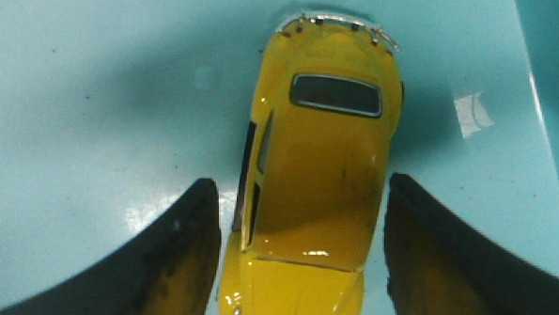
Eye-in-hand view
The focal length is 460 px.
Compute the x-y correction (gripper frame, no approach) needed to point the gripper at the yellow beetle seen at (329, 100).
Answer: right: 0.9cm / up: 2.7cm
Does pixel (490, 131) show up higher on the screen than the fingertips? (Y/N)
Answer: Y
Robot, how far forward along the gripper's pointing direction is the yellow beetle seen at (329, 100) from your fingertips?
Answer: approx. 2.4cm
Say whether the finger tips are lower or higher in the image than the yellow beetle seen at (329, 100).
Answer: lower
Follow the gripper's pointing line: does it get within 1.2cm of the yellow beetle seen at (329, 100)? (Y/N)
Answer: N
